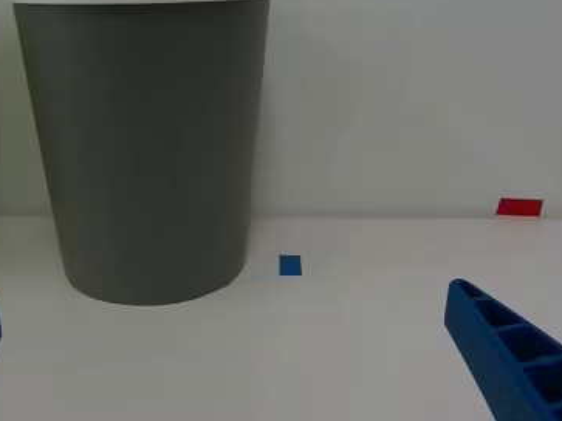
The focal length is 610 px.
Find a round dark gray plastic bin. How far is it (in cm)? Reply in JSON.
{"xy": [149, 158], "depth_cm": 41.7}
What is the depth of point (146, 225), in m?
0.434
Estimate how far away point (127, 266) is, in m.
0.446
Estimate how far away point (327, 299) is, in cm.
46.4
